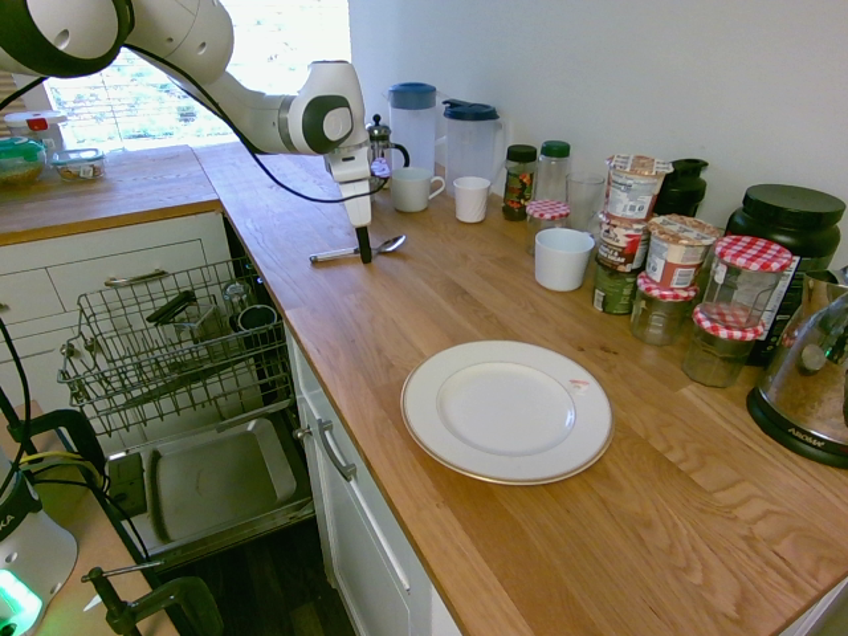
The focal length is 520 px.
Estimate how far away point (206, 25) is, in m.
0.571
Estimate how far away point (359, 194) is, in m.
0.866
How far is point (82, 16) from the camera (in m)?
0.420
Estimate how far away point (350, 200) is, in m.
0.868
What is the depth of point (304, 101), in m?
0.766
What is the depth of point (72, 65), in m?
0.437
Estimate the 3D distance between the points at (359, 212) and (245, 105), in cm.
23.7
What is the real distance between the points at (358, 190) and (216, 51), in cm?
31.4
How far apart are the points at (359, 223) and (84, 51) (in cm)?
49.1
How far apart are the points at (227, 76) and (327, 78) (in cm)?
14.7
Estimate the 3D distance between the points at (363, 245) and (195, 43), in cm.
44.9
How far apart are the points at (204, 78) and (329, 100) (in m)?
0.206
